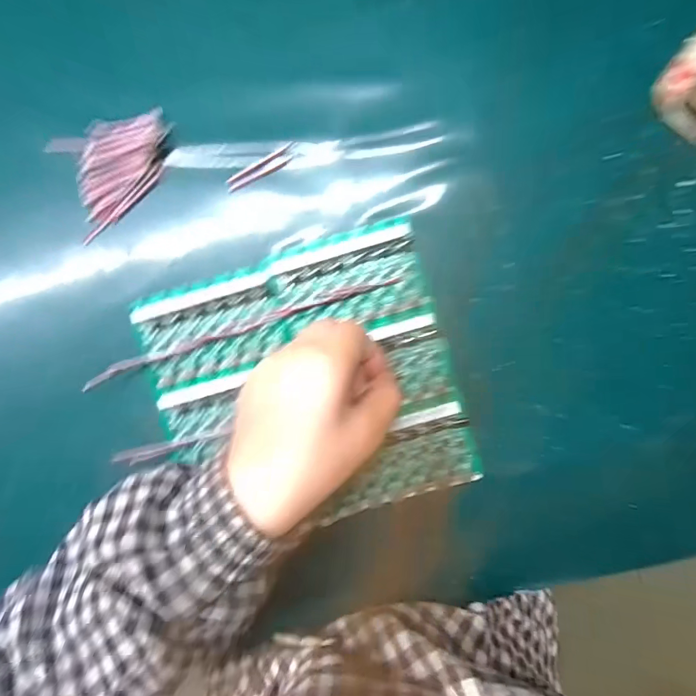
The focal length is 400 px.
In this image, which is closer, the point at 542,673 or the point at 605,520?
the point at 605,520

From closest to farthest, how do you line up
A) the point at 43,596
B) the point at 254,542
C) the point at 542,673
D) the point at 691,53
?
the point at 254,542
the point at 43,596
the point at 691,53
the point at 542,673

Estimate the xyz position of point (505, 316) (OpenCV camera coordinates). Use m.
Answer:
(0.109, -0.022, 0.274)

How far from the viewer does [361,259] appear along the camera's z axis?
273 mm

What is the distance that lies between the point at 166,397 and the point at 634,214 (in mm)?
344

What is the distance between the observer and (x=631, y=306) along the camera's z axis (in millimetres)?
274

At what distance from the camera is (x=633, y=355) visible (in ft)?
0.91

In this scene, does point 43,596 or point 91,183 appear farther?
point 91,183

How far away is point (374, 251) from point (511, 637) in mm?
311

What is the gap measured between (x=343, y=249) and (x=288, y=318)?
0.199ft

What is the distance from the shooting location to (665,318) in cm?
27.6

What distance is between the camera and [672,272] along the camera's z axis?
0.886 feet

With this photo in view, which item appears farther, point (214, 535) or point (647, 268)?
point (647, 268)

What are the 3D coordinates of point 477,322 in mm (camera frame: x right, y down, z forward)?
(91, -18, 276)

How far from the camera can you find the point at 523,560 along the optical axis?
27.8 cm

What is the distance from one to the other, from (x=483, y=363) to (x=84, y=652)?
0.28m

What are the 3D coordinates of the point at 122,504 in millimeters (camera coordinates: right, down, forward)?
(-117, 81, 204)

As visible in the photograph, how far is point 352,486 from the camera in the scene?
27.9 cm

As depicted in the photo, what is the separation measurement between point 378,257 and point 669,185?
0.20 meters

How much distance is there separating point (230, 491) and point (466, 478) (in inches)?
6.42

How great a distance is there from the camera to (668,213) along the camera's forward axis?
0.877 feet

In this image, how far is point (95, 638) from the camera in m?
0.20

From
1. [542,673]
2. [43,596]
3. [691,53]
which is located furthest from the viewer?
[542,673]
